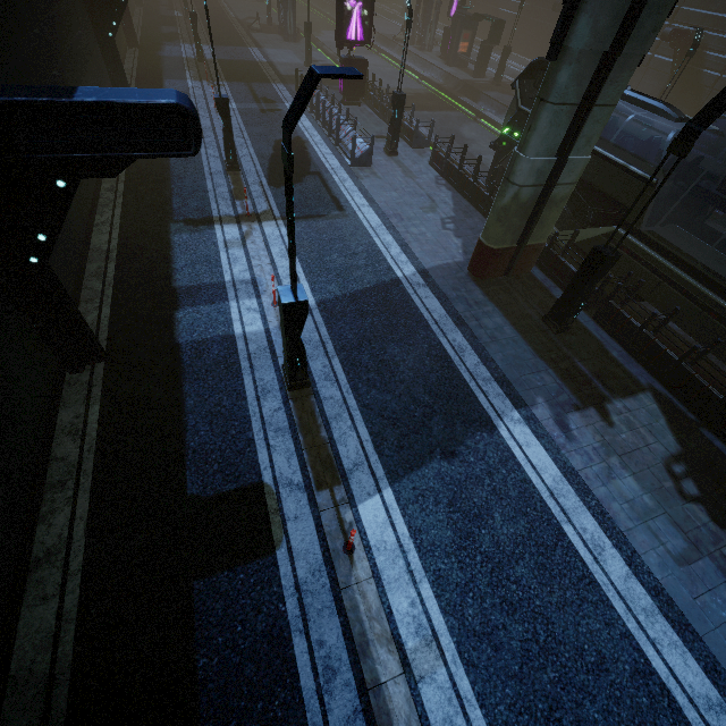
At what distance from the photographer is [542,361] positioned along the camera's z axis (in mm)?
9523

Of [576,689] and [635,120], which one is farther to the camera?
[635,120]

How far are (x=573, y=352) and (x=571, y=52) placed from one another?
668 centimetres

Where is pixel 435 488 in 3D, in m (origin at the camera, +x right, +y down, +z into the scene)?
(1.38, 2.40, 6.96)

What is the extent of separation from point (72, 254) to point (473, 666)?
1267 centimetres

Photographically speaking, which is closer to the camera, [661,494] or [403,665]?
[403,665]

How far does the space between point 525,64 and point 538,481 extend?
156 feet

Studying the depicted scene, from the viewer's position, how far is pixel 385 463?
283 inches

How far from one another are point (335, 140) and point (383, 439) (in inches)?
625

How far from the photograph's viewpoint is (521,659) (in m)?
5.39

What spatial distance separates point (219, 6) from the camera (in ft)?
135

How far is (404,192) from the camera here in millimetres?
15180

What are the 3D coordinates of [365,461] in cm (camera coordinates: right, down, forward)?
(6, 194, 718)

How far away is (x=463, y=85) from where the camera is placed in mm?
29781

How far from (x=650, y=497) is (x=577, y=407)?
7.26 ft

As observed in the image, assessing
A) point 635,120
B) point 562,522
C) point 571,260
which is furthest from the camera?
point 635,120

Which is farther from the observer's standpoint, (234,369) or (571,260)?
(571,260)

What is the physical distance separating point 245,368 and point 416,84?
34765 millimetres

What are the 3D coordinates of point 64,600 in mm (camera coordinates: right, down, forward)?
(-4336, 3447, 5266)

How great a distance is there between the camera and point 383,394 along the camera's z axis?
27.2 ft

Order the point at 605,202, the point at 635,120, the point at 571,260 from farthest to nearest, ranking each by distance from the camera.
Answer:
the point at 635,120 > the point at 571,260 > the point at 605,202

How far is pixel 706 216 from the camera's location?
36.8ft

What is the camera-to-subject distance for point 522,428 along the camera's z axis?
8.08 metres
